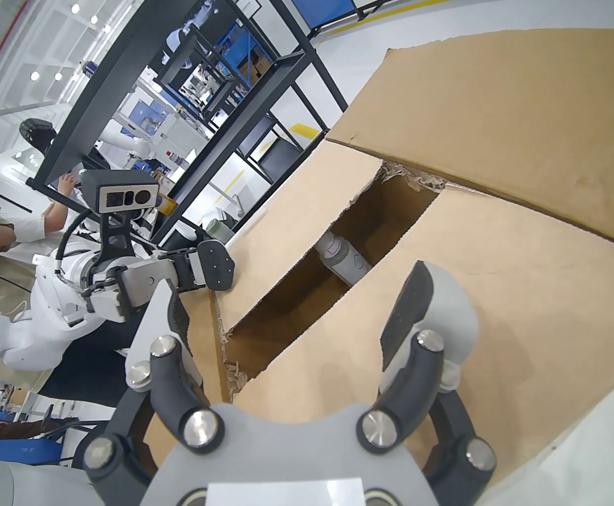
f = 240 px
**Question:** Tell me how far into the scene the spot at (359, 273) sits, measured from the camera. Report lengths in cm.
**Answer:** 28.2 centimeters

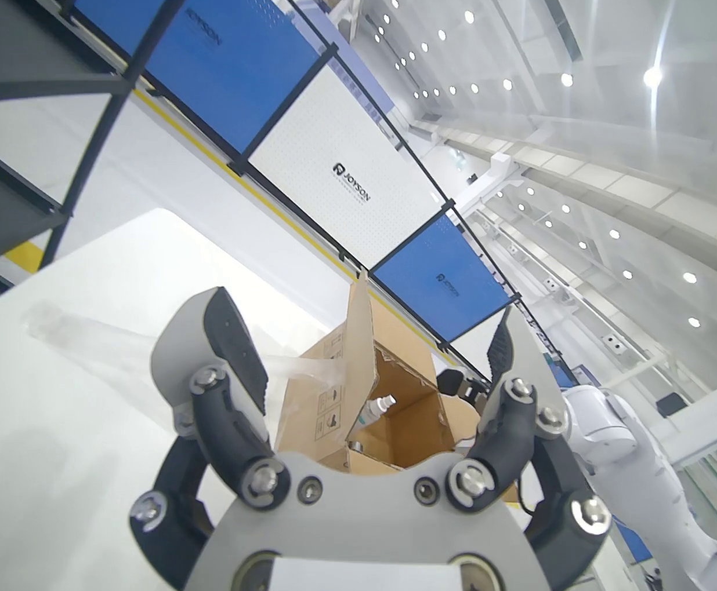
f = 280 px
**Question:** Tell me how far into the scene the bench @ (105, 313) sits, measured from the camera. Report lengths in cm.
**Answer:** 37.0 centimeters

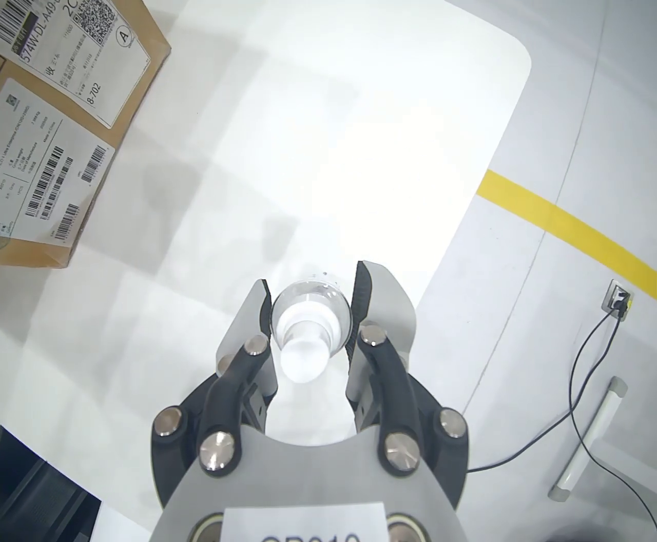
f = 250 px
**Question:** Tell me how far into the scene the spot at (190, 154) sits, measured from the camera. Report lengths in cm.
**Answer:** 21.9 centimeters

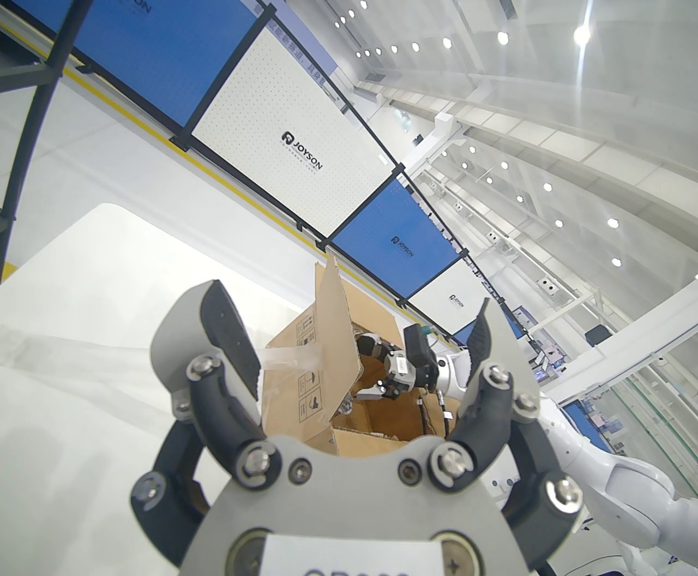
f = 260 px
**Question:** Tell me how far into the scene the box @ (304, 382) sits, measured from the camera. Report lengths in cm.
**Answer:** 38.6 centimeters

